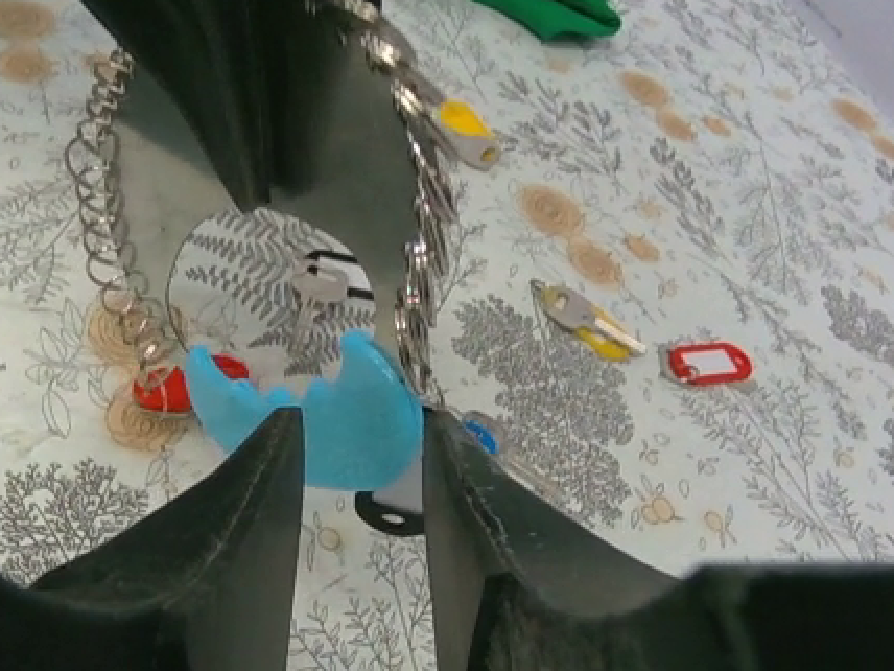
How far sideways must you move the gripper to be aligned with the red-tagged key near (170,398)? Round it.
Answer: 7 centimetres to the left.
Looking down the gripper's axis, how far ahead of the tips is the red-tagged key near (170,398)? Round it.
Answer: About 9 centimetres.
